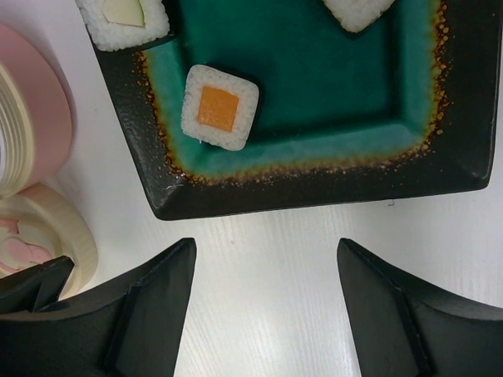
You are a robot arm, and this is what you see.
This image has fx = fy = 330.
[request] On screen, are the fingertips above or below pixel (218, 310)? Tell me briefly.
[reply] In the photo, the fingertips are above pixel (218, 310).
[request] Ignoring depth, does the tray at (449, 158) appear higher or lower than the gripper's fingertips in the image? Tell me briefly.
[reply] The tray at (449, 158) is higher in the image.
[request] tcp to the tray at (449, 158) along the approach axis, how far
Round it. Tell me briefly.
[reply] I'd say 5 centimeters.
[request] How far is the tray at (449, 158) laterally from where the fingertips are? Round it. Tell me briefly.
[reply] That's 10 centimeters to the right.
